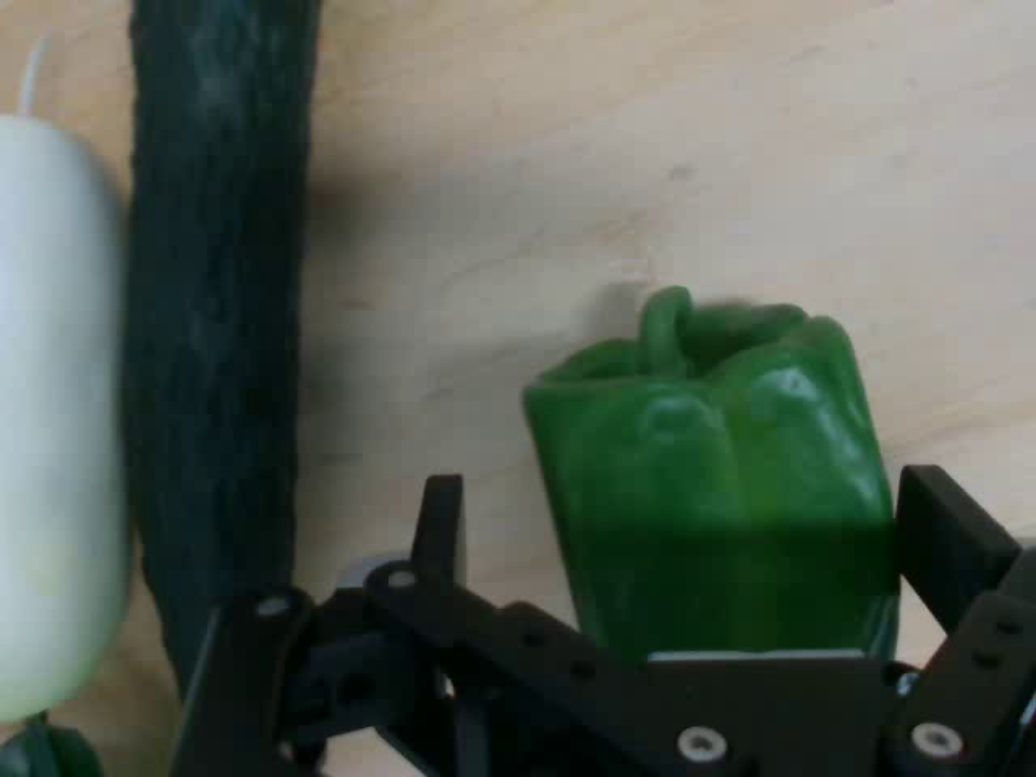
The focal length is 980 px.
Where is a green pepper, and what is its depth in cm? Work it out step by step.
Position in the image: (717, 484)
Endpoints: (555, 528), (878, 446)
Size in pixels = sqrt((878 - 555)**2 + (528 - 446)**2) = 333 px
True size ~ 5.8 cm
Depth = focal length * true size / size in pixels = 980 * 5.8 / 333 = 17.1 cm
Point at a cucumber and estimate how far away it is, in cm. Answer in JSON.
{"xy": [224, 65], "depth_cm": 19.9}
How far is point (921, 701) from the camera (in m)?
0.100
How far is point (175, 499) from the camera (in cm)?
21.2
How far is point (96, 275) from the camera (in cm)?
21.0
